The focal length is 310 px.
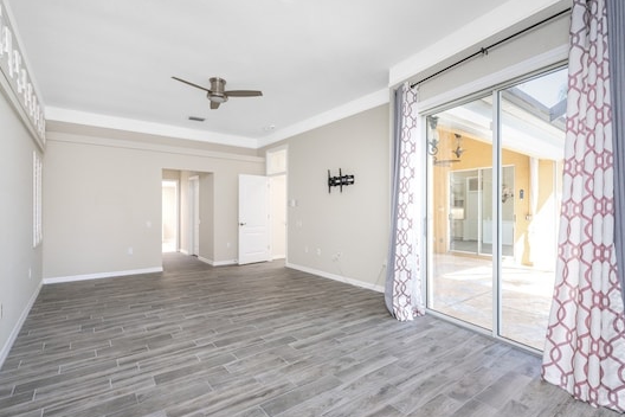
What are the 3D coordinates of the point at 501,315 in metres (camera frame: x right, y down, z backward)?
(1.87, 1.07, -3.09)

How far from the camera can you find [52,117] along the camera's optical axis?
517cm

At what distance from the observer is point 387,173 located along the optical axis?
15.0 ft

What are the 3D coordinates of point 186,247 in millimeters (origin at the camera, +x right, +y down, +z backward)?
(-3744, 1142, -8909)

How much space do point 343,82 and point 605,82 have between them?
9.44 feet

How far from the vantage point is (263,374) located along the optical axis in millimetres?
2356

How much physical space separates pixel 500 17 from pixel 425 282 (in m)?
2.87

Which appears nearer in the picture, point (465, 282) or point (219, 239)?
point (465, 282)

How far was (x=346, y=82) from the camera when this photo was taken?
440 centimetres

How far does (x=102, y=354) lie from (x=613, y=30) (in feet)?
15.1

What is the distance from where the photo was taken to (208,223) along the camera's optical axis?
7.25m

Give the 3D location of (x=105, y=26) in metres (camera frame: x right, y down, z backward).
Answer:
(-2.03, -1.78, -2.95)

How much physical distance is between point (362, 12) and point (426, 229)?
8.27 ft

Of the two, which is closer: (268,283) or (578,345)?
(578,345)

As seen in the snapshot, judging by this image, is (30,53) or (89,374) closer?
(89,374)

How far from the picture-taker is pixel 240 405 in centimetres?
198

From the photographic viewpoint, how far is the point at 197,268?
6.56 meters

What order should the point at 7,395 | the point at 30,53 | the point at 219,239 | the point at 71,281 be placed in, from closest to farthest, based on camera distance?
1. the point at 7,395
2. the point at 30,53
3. the point at 71,281
4. the point at 219,239

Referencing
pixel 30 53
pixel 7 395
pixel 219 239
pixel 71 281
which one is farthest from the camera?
pixel 219 239

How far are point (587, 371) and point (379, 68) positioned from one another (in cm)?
358

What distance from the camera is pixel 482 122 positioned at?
135 inches

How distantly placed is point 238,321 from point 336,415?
1.83 meters

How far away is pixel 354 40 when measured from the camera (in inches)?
131
